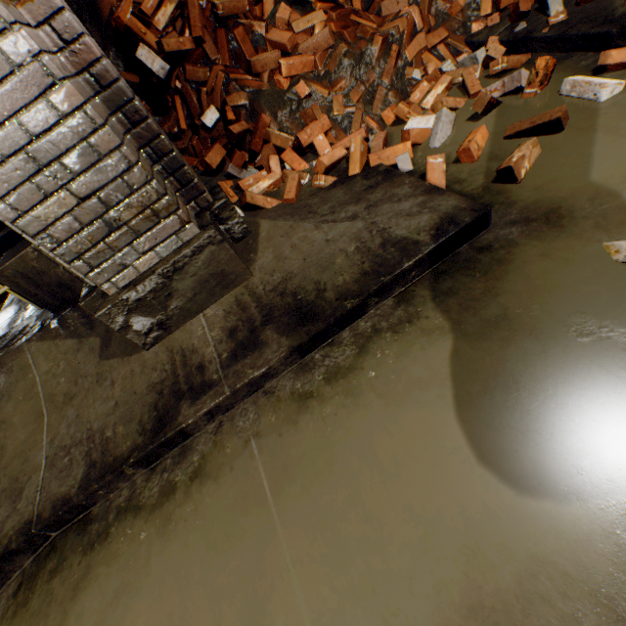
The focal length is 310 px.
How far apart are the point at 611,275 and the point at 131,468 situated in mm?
2432

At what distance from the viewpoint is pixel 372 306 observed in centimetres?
170

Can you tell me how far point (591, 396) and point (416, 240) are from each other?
1007 millimetres

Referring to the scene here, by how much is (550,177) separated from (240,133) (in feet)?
8.20

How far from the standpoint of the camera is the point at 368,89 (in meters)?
2.95

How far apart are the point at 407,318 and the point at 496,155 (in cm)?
135

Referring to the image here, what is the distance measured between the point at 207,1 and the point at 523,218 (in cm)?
337

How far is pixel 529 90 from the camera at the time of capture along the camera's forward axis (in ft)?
7.37

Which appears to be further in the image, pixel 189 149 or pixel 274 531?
pixel 189 149

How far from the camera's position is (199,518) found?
4.67 feet

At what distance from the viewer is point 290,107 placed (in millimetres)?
2869

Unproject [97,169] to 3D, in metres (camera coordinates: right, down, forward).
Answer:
(-1.03, -0.69, 1.50)

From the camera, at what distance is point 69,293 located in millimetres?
2293

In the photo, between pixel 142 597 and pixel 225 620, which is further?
pixel 142 597

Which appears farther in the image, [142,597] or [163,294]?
[163,294]

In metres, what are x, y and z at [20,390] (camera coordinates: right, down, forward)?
(-2.08, 0.55, 2.22)

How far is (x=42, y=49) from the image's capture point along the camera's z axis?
1244mm

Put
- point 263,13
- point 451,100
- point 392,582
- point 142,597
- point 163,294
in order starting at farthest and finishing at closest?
point 263,13, point 451,100, point 163,294, point 142,597, point 392,582

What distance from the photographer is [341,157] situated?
255 centimetres

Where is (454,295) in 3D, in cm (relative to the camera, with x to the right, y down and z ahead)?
(70, -8, 155)

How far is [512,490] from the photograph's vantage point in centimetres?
102

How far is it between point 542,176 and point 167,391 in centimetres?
246

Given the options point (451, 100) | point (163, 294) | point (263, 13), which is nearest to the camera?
point (163, 294)
